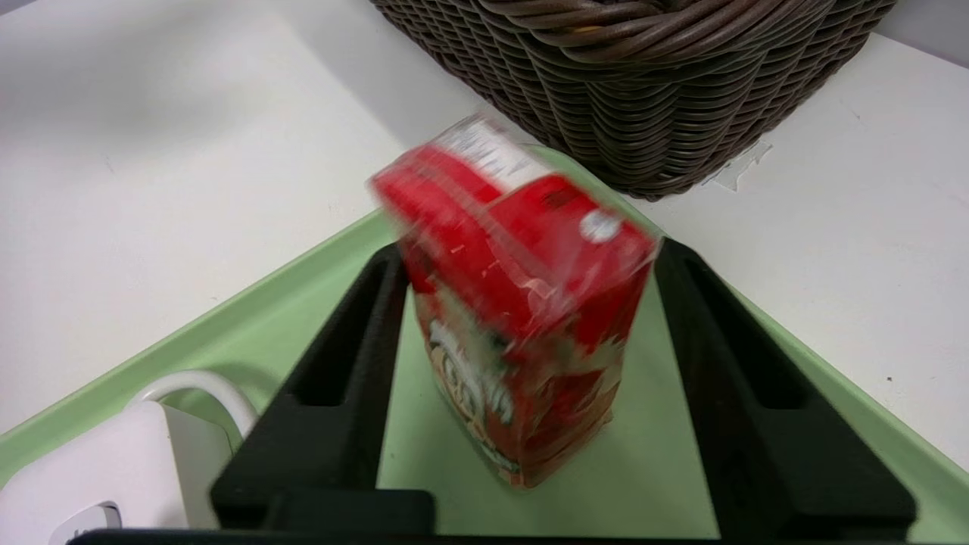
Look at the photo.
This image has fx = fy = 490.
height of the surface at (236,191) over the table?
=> 0.0 centimeters
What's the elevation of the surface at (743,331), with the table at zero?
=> 6.4 centimeters
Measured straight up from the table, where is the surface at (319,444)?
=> 8.8 centimeters
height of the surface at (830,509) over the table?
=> 8.0 centimeters
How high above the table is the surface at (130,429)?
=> 3.3 centimeters
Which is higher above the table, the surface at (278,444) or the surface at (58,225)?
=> The surface at (278,444)
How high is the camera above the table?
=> 15.6 centimeters
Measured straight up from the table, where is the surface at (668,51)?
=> 9.5 centimeters
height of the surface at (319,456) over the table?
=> 8.9 centimeters
